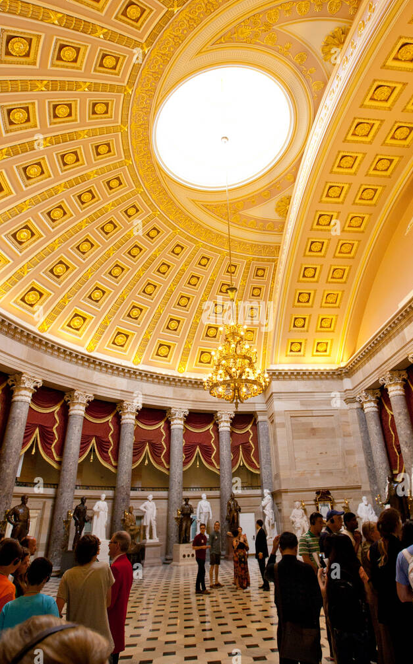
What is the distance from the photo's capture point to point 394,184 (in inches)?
523

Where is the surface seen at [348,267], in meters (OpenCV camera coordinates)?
(5.62, -2.49, 15.66)

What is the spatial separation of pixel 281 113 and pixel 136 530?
15281 mm

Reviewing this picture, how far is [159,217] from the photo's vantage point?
15.4 m

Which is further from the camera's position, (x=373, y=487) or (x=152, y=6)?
(x=373, y=487)

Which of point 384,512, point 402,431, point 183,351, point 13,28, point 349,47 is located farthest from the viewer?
point 183,351

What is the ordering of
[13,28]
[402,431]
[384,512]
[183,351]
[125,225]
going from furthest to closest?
[183,351], [125,225], [402,431], [13,28], [384,512]

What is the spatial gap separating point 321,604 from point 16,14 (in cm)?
1081

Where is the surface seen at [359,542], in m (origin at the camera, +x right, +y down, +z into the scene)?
(1.94, 2.66, 4.90)

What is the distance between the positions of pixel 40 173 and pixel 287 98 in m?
7.63

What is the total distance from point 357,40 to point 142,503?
17.2 m

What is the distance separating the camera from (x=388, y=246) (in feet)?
48.4

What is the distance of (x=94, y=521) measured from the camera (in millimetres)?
14662

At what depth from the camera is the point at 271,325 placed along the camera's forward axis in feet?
58.0

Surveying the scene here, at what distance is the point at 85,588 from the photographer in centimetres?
320

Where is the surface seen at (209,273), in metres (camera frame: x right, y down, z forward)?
(0.18, -2.50, 17.68)

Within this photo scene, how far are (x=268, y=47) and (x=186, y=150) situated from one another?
16.4ft

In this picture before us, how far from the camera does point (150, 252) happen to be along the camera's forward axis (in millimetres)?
16270

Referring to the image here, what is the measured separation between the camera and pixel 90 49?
376 inches

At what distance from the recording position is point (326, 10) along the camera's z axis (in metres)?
9.96

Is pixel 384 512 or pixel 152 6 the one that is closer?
pixel 384 512

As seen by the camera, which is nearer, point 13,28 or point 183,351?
point 13,28

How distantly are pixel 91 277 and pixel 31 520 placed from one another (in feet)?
29.1
